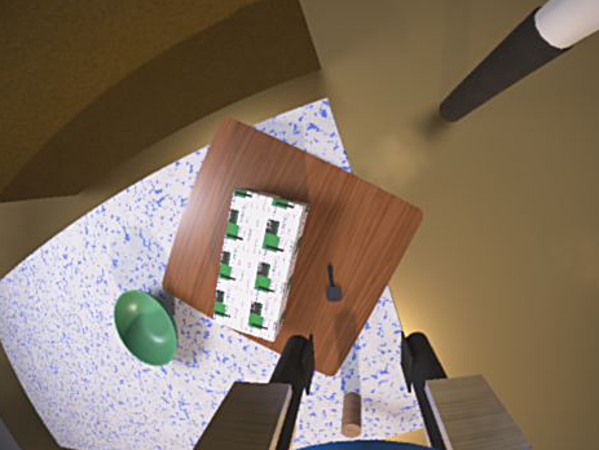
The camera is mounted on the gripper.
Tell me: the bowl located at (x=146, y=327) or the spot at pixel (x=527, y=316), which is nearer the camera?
The bowl located at (x=146, y=327).
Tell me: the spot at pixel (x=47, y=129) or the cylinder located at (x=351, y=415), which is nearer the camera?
The cylinder located at (x=351, y=415).
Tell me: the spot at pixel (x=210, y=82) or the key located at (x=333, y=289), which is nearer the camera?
The key located at (x=333, y=289).
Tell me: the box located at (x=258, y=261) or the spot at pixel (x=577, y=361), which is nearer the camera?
The box located at (x=258, y=261).
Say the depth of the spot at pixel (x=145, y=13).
Approximately 46.4 centimetres.
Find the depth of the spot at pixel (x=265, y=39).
Approximately 72.9 centimetres.
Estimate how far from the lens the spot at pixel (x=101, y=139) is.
Approximately 90.6 centimetres.
